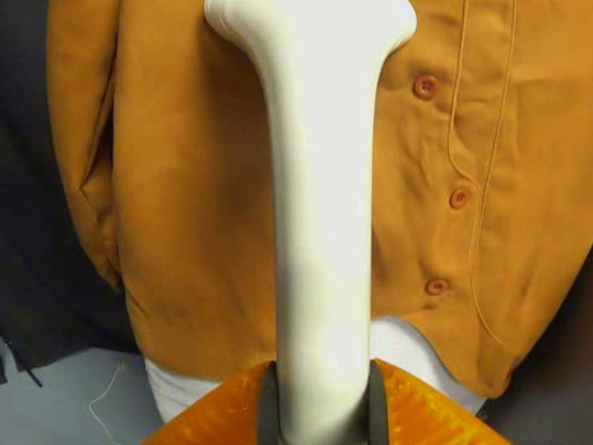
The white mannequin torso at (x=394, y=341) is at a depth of 12.2 inches.
